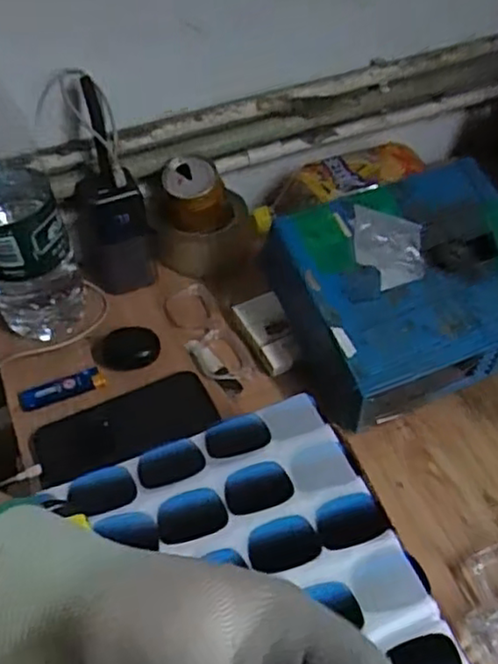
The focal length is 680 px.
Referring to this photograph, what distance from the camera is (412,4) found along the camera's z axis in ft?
2.877

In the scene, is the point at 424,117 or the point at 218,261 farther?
the point at 424,117

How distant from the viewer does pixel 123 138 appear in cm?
72.9

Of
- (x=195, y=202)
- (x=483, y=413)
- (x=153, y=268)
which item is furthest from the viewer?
(x=153, y=268)

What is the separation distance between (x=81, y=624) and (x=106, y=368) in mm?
497

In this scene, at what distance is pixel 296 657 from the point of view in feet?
0.743

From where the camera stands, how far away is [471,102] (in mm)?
894

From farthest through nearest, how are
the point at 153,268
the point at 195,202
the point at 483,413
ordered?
the point at 153,268
the point at 195,202
the point at 483,413

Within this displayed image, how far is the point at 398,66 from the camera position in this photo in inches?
31.82

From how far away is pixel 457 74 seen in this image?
847 millimetres

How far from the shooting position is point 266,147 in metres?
0.818

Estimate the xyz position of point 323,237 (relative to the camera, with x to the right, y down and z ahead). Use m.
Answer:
(0.070, -0.089, 0.644)

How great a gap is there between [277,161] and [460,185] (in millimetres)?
253

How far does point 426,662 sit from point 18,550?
0.275 metres

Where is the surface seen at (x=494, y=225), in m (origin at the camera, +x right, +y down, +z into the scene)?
(0.240, -0.103, 0.659)

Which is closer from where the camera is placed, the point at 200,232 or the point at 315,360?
the point at 315,360

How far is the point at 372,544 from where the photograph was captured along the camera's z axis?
46.1 centimetres

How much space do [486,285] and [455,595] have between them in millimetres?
273

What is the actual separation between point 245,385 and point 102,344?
158mm

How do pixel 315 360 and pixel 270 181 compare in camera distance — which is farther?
pixel 270 181

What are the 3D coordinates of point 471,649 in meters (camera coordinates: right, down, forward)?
(0.171, 0.244, 0.508)

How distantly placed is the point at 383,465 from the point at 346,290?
162 millimetres

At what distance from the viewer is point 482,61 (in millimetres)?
850
